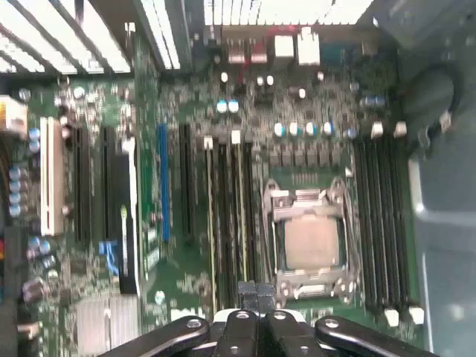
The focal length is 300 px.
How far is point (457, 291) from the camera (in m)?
0.206
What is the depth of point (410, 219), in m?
0.248
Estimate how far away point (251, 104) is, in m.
0.244
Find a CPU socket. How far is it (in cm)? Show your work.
Position in the image: (306, 221)
Edges: (302, 190), (316, 296)
Size in pixels = √((316 - 302)² + (296 - 190)²) = 107 px
Actual size ≈ 8.5 cm
Distance from the camera = focal length · actual size / size in pixels = 300 · 8.5 / 107 = 23.8 cm
